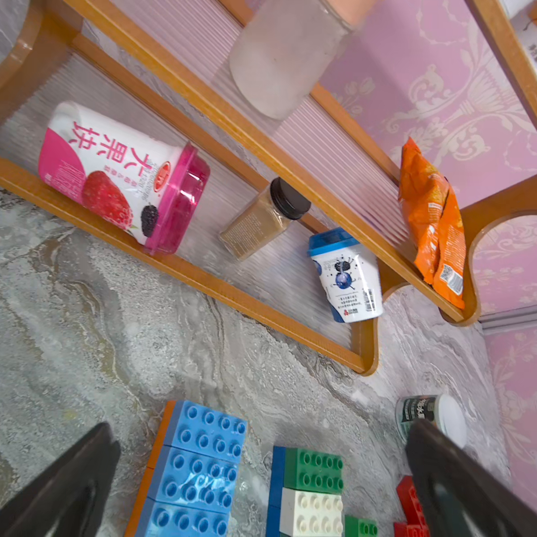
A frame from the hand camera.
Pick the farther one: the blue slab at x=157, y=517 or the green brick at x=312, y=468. green brick
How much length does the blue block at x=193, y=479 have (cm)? 6.6
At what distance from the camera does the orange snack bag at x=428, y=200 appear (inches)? 11.7
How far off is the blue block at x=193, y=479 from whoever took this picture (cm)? 22.8
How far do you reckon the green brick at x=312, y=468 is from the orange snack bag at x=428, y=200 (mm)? 273
